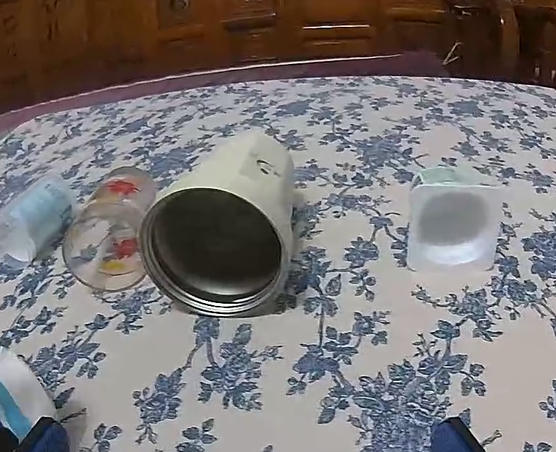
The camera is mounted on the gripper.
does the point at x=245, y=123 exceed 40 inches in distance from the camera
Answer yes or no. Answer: no
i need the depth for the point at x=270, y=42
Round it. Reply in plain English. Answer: About 51 inches from the camera.
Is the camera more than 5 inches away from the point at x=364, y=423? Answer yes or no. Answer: yes
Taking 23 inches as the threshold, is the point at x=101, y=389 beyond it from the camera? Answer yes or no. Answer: no
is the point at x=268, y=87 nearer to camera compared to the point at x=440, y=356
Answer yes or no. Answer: no
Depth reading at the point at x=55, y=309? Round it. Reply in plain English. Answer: About 12 inches.
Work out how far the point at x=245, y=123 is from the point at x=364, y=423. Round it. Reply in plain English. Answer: Roughly 17 inches in a straight line.
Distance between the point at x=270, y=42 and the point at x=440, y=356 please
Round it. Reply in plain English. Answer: roughly 49 inches
